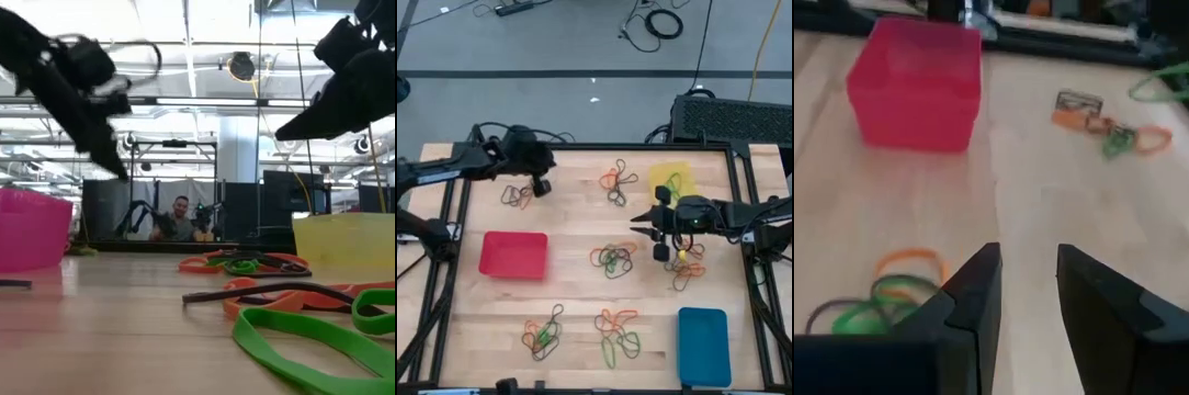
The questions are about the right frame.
Query: The red basket at (917, 82) is the target. How far do I shift sideways and vertically to align in centimeters? Just the number. Use signs: + is right and down.
Result: -11.6, -3.5
Query: What is the remaining forward travel for the fingers to reach the red basket at (917, 82) in centimeters? Just the number.
Result: 39.8
